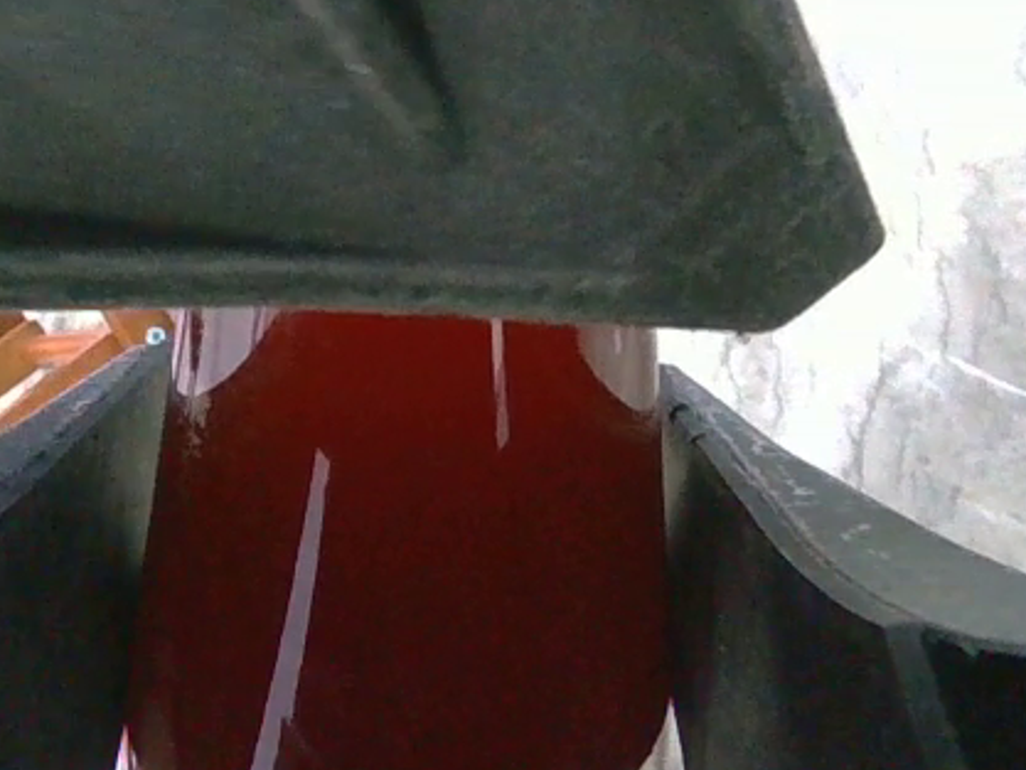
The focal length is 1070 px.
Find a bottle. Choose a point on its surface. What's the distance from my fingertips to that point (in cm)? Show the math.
Where the fingertips would meet: at (416, 382), depth ≈ 14.9 cm
Bottle: at (399, 655), depth ≈ 9.9 cm
Forward = object depth − fingertip depth = 9.9 − 14.9 = -5.0 cm
Right of the fingertips ≈ 0.0 cm
Down from the fingertips ≈ 2.0 cm
Total distance = √(forward² + right² + down²) = √((-5.0)² + 0.0² + 2.0²) = 5.4 cm
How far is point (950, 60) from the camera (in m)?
0.217
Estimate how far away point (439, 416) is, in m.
0.100
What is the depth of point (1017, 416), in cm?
19.2
